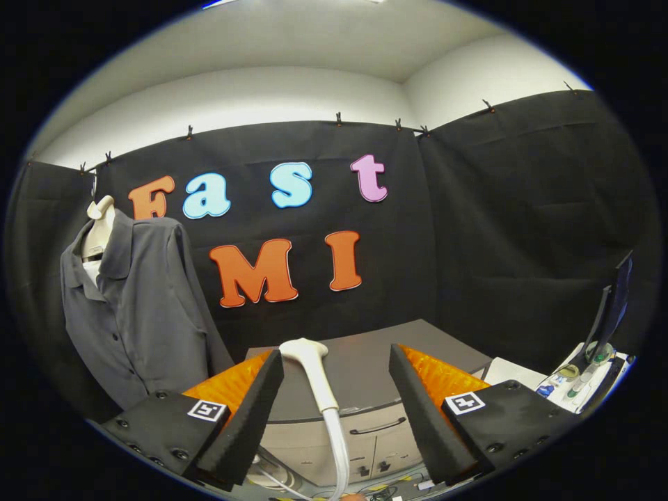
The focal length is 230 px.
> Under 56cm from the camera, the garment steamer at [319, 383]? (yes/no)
Yes.
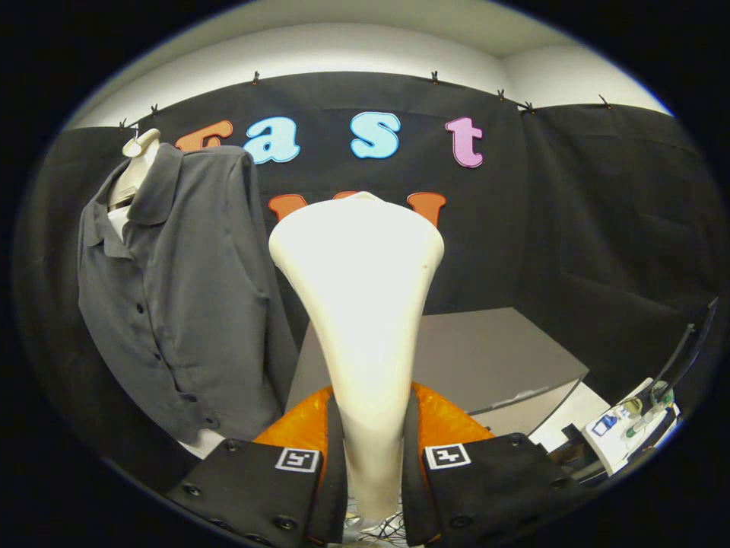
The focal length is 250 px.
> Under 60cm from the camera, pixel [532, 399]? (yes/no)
Yes.
